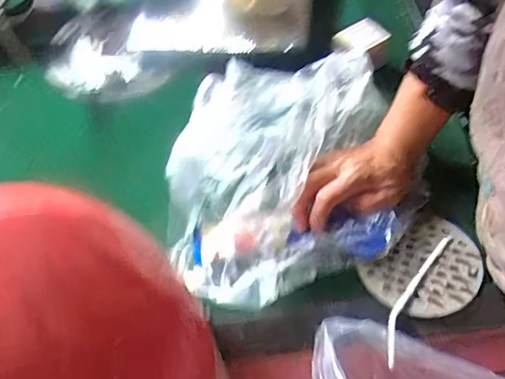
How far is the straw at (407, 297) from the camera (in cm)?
44.3
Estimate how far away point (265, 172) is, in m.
0.427
